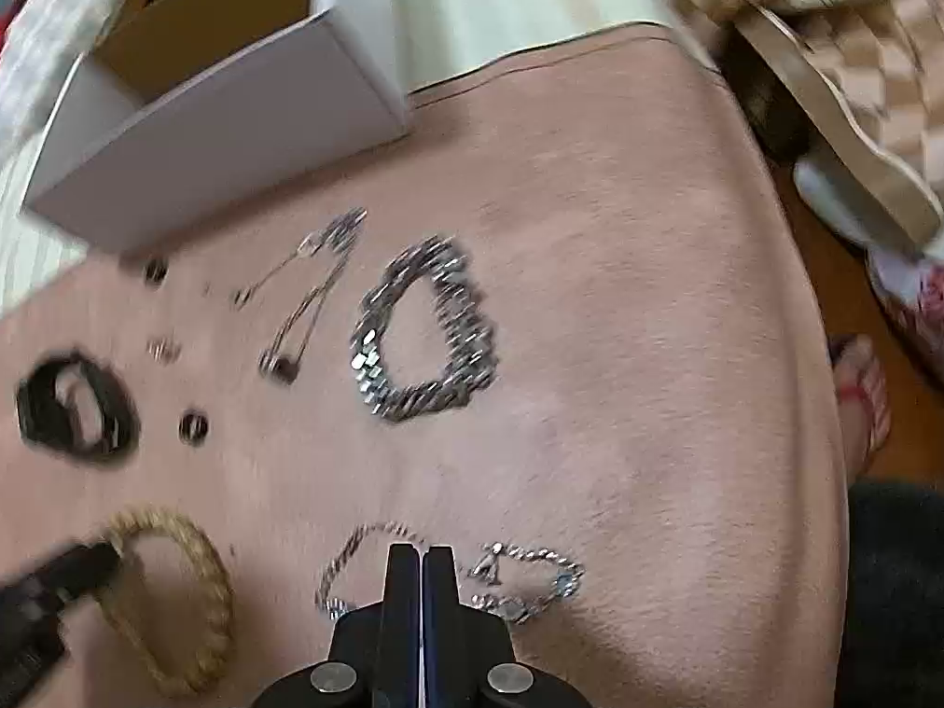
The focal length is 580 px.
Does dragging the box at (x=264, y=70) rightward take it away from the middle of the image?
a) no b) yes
a
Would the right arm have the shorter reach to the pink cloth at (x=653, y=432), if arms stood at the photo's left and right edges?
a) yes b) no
a
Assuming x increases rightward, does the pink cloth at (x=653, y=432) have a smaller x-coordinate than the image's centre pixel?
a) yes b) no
b
